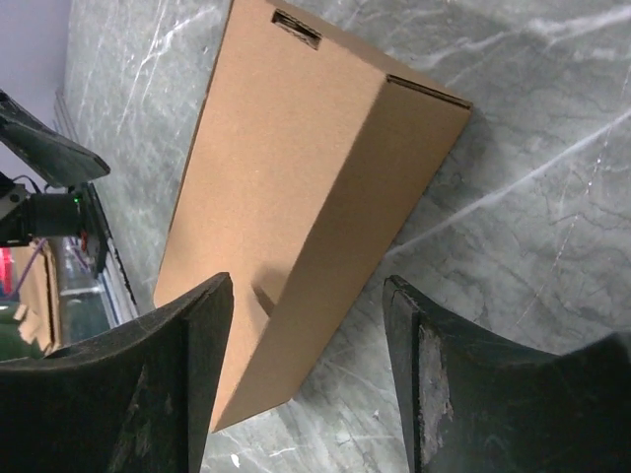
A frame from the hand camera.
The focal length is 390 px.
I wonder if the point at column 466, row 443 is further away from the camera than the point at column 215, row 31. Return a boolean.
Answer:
False
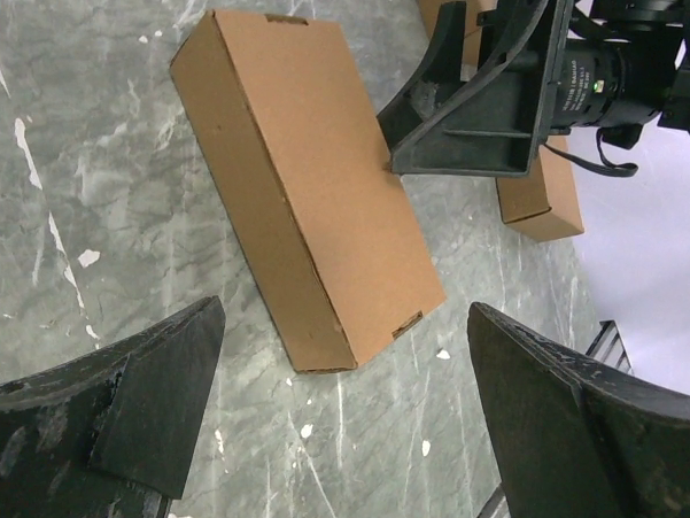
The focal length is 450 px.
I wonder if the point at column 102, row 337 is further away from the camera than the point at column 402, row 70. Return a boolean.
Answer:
False
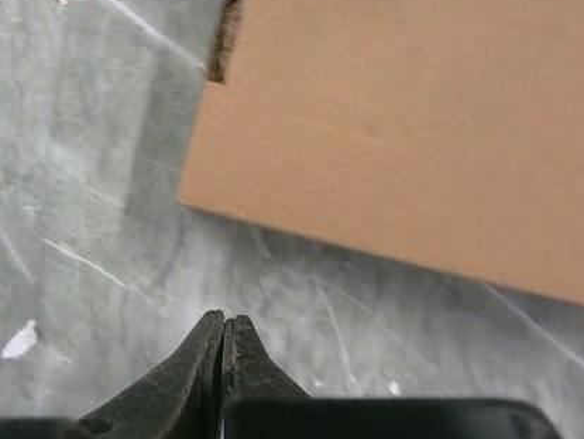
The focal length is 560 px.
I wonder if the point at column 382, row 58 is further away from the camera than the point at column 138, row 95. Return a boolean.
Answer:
False
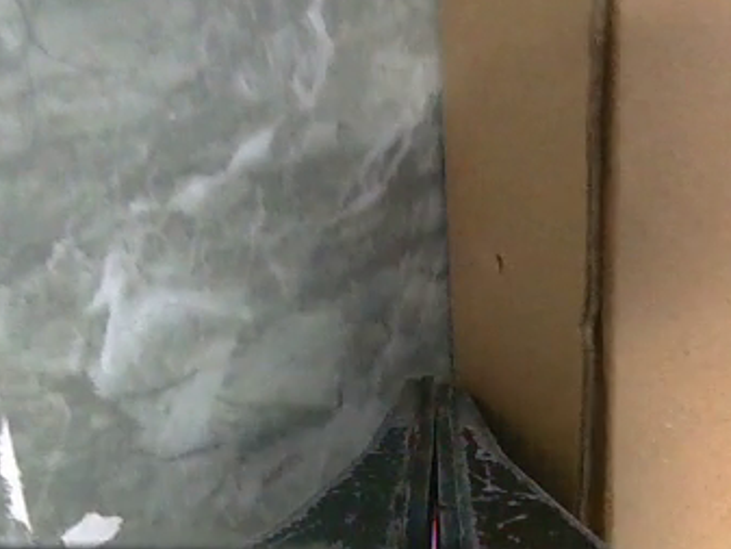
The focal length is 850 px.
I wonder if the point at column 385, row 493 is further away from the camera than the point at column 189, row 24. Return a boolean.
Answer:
False
